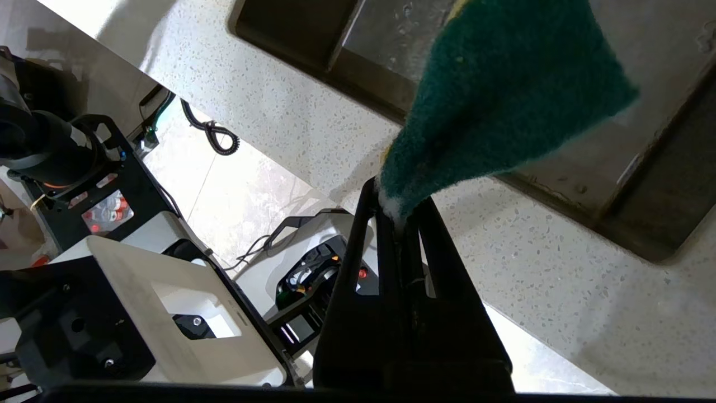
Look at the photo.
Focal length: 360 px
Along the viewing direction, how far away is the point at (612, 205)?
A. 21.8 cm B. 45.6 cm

B

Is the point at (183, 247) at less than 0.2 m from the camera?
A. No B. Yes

A

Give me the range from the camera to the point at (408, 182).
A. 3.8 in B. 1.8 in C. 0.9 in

A

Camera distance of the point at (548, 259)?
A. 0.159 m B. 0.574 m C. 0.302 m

C

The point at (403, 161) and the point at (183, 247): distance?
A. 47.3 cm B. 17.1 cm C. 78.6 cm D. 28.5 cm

A

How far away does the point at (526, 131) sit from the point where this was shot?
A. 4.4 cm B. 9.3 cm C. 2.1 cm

B

